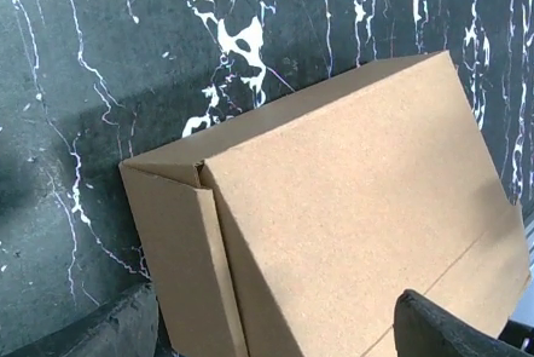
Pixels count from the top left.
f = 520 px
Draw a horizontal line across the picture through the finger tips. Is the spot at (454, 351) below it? Yes.
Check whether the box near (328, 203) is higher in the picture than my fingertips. Yes.
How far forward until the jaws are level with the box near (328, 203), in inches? 2.1in along the approach axis.
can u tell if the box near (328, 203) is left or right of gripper Right, I think.
